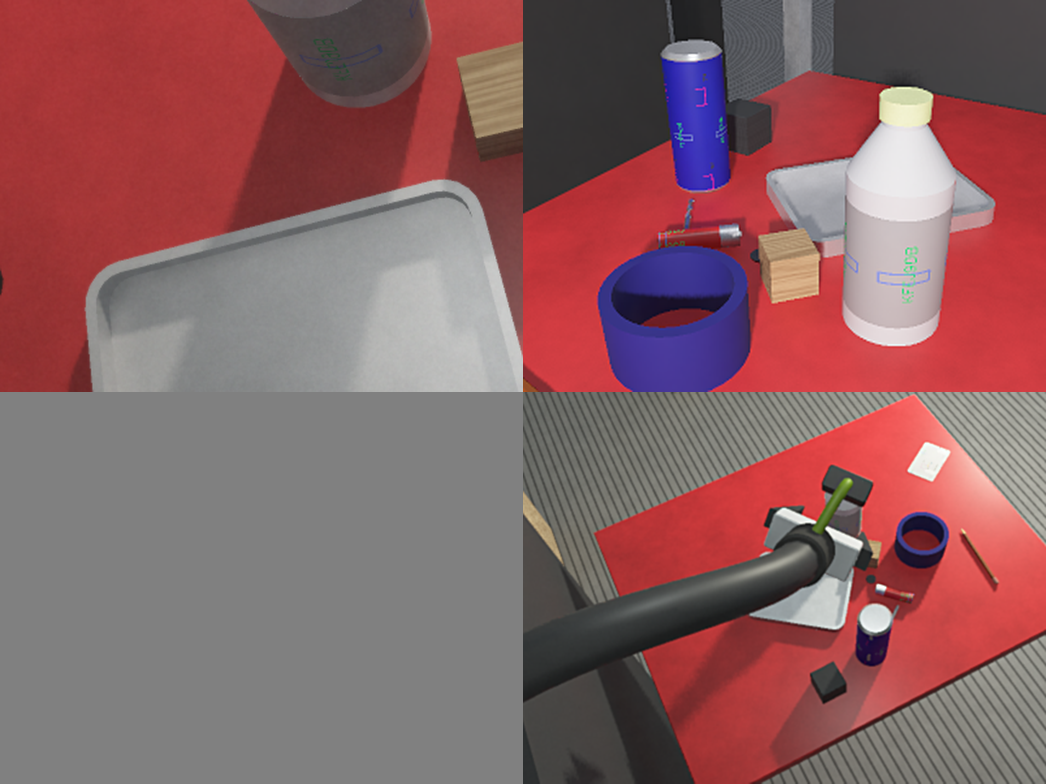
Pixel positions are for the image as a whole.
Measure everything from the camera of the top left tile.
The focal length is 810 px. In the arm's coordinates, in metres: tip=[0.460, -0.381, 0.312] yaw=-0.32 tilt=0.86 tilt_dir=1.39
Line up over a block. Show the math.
Block: at (511, 99)
Spot straight below the gripper: (444, 344)
Gap right in the picture ≈ 0.031 m
Gap up in the picture ≈ 0.093 m
Picture right, in the arm's axes = (cos(yaw), sin(yaw)) = (cos(-0.32), sin(-0.32)) = (0.949, -0.315)
Picture up, in the arm's axes = (-sin(yaw), cos(yaw)) = (0.315, 0.949)
Move = gap right × picture right + gap up × picture up = 0.031 × (0.949, -0.315) + 0.093 × (0.315, 0.949) = (0.059, 0.078) m
New position = tip + move = (0.460, -0.381) + (0.059, 0.078) = (0.519, -0.303) m
Distance to move = √(0.059² + 0.078²) = 0.098 m
Lined up before moving (within 0.02 m)? 0.098 ≥ 0.02, so no
